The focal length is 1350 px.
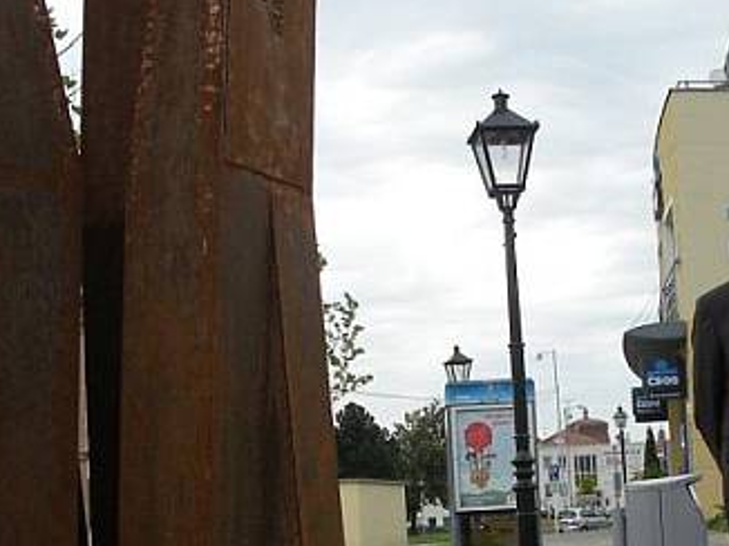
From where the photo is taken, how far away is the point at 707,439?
5146mm

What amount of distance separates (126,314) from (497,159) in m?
7.72

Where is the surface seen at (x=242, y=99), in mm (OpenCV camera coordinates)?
(-300, -431, 3517)

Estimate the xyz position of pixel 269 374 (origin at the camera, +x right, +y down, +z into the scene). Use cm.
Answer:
(-24, 27, 353)

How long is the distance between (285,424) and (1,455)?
2.26ft

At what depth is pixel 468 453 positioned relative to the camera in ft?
70.1

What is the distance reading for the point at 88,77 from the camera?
4007 mm

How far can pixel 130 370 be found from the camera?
138 inches

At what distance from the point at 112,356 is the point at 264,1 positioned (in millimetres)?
1050

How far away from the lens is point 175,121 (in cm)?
354

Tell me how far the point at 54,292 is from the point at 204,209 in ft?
1.47

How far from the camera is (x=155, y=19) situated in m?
3.65

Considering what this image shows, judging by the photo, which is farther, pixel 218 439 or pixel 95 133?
pixel 95 133

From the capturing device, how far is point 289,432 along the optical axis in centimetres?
350

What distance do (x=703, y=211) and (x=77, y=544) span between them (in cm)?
2657

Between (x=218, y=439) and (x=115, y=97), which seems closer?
(x=218, y=439)

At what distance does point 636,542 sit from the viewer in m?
6.68

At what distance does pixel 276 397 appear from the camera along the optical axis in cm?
352

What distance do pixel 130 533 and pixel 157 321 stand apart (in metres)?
0.54

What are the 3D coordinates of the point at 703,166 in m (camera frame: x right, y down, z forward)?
(7.31, -2.31, 28.93)
